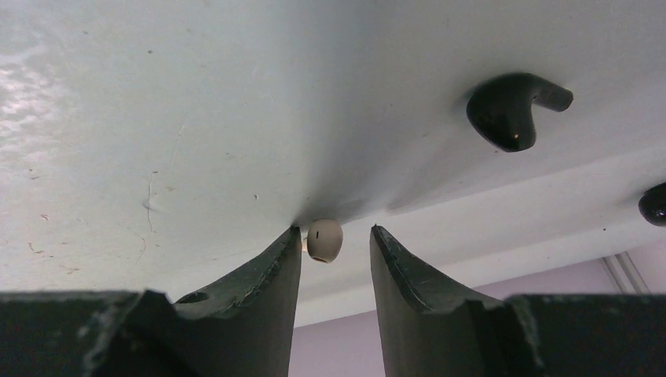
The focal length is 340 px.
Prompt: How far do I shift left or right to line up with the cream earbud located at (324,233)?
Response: 4 mm left

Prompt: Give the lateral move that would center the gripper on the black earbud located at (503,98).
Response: 40 mm right

